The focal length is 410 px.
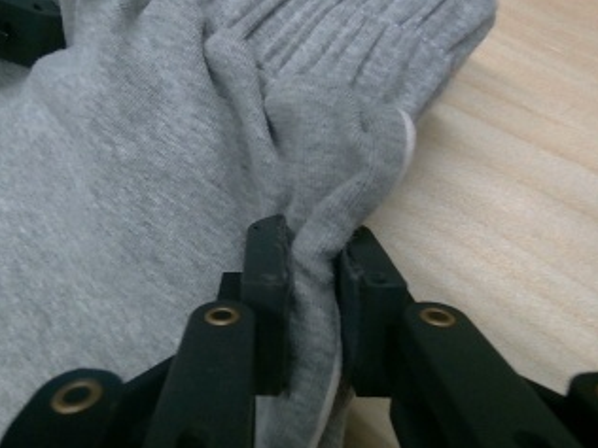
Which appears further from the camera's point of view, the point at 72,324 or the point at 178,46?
the point at 178,46

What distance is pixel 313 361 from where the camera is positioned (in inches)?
3.19

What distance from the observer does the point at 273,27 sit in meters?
0.12

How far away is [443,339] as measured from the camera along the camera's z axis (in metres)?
0.07

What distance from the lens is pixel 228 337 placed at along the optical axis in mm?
61

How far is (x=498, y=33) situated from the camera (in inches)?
5.40

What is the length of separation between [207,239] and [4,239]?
63 millimetres

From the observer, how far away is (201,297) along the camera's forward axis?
0.10m

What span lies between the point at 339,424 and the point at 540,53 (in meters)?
0.12

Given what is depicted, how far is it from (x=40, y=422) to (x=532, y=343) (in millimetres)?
107

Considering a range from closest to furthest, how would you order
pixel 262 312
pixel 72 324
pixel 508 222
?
pixel 262 312 → pixel 72 324 → pixel 508 222

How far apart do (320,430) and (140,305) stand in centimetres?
4.9

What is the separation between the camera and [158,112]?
0.11 m

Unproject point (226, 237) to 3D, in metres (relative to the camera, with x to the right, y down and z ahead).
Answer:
(-0.018, 0.003, 0.097)

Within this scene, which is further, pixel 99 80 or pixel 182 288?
pixel 99 80

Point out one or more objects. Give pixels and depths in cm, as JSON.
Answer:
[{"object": "cloth", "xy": [84, 188], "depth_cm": 11.0}]

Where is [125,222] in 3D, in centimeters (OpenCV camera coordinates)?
(-4.5, 0.0, 10.3)

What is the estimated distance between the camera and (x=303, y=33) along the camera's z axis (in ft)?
0.39
